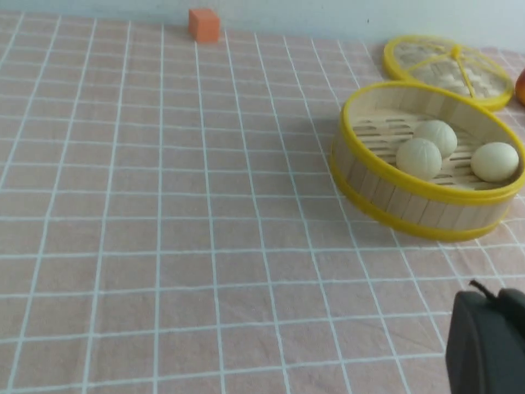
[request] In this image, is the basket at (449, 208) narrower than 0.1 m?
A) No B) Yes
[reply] A
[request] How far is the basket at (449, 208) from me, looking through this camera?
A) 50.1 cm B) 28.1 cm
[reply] A
